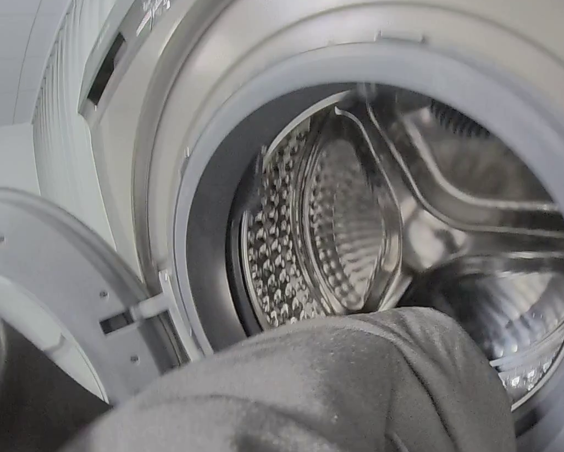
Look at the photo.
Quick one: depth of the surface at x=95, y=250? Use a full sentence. From the viewpoint of this photo, the surface at x=95, y=250 is 10.6 inches away.
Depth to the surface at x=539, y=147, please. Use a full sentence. Measured from the camera, the surface at x=539, y=147 is 3.0 inches away.
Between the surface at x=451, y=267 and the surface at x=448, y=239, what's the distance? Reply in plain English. Straight-line distance, the surface at x=451, y=267 to the surface at x=448, y=239: 1.8 inches.
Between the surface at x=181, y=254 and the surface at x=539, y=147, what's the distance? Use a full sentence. The surface at x=181, y=254 and the surface at x=539, y=147 sit about 10.0 inches from each other.
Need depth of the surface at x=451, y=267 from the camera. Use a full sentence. Measured from the camera, the surface at x=451, y=267 is 14.2 inches away.
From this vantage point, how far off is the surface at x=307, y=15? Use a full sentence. Looking through the camera, the surface at x=307, y=15 is about 5.3 inches away.
